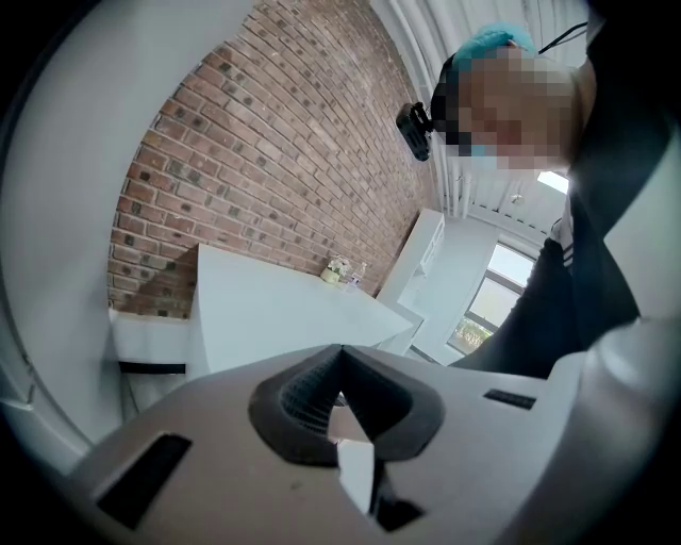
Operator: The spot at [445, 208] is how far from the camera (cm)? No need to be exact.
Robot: 244
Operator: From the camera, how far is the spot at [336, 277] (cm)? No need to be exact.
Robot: 101
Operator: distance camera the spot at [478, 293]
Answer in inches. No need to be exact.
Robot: 92
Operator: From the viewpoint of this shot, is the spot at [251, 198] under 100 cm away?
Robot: yes
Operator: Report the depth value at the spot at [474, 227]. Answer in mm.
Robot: 2264
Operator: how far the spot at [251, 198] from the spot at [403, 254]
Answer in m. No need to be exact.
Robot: 1.64
